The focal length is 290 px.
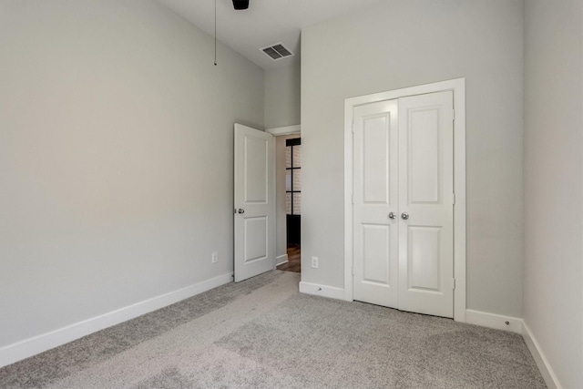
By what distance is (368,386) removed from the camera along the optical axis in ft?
5.29

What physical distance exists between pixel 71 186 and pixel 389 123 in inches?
108

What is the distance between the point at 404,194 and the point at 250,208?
196 centimetres

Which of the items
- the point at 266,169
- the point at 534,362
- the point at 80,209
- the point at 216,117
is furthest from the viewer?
the point at 266,169

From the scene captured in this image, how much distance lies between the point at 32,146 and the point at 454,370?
3.12 m

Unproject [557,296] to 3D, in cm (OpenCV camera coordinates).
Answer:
(141, 54, 153)

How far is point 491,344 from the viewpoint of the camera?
2.07 meters

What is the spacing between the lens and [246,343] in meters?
2.09

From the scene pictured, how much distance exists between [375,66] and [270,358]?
107 inches

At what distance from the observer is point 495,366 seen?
181cm

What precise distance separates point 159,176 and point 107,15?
4.63 feet

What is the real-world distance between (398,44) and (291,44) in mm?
1405

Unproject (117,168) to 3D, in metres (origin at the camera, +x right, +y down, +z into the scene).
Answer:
(-1.50, -0.22, 2.49)

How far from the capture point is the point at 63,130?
2.15m

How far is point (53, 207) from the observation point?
6.88 feet

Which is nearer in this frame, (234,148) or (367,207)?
(367,207)

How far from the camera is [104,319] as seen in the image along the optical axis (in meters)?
2.37

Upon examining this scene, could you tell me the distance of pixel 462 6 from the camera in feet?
8.12

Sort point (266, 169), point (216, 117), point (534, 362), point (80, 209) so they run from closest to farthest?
point (534, 362), point (80, 209), point (216, 117), point (266, 169)

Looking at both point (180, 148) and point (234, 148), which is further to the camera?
point (234, 148)

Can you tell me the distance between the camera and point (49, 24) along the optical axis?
6.84 ft

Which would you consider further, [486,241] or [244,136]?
[244,136]

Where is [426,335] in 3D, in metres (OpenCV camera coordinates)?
(1.03, 1.08, 2.21)
